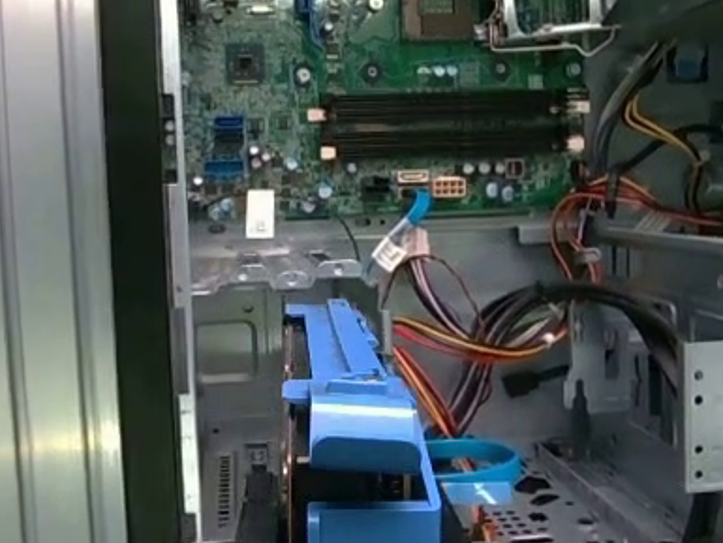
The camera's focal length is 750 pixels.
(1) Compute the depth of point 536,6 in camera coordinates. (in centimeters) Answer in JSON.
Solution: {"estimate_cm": 42.2}
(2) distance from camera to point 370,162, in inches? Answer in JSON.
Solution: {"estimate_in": 16.4}
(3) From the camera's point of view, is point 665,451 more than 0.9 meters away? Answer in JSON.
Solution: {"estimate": false}
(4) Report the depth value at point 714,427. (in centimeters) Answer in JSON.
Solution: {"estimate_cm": 31.0}
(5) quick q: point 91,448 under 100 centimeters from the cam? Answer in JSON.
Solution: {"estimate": true}
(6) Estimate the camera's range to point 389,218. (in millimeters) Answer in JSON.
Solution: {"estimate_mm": 423}
